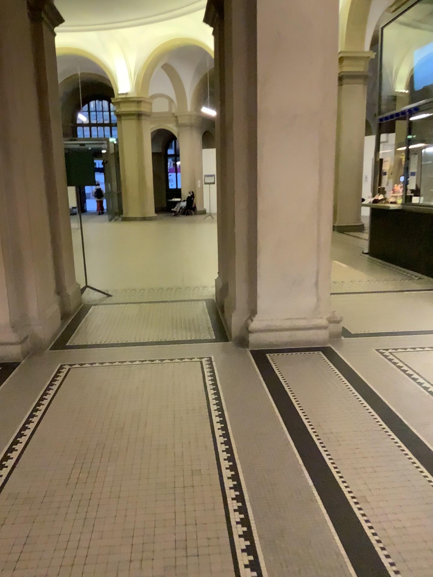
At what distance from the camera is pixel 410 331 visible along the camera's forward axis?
4.47m

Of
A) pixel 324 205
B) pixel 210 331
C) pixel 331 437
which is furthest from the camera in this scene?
pixel 210 331

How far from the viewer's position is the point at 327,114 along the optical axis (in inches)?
159

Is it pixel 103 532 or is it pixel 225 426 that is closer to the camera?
pixel 103 532

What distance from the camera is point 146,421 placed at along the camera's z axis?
114 inches

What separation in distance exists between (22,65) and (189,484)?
3616mm

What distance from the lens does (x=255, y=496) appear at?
2.19 metres

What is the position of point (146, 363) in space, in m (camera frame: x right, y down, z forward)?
(-0.55, 0.65, 3.86)

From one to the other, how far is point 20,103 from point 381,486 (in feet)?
12.6

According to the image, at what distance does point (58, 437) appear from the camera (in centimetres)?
274

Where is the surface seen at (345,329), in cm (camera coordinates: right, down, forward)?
(122, 44, 451)

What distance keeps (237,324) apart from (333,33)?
2.55 metres

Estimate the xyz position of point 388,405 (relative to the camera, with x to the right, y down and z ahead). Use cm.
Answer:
(109, 78, 303)

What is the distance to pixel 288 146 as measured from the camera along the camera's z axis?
394 centimetres

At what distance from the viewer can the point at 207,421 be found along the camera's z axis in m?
2.89

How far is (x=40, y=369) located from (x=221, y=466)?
1976 mm

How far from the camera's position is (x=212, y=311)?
498cm

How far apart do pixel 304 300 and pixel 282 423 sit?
1.61 meters

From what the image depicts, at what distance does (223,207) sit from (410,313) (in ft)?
7.26

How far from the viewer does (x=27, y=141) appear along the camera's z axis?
160 inches

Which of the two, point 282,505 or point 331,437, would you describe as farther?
point 331,437

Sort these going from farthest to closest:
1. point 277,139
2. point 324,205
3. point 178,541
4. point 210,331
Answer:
point 210,331 → point 324,205 → point 277,139 → point 178,541

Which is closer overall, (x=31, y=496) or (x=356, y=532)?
(x=356, y=532)
